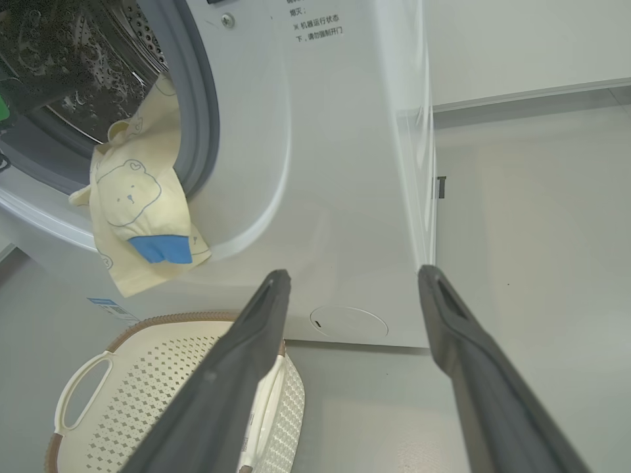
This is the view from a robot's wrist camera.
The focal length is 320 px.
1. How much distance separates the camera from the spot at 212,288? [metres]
0.457 metres
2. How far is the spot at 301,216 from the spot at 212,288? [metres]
0.217 metres
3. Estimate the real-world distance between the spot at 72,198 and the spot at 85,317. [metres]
0.522 metres
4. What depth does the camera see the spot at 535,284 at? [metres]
0.473 metres
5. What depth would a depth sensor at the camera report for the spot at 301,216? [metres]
0.304 metres
